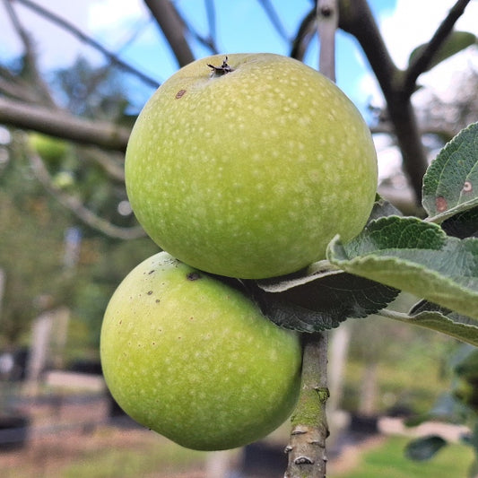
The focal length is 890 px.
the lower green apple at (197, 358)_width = 7.0 cm.
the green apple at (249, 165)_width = 7.7 cm.
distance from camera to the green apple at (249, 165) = 26.8 cm.
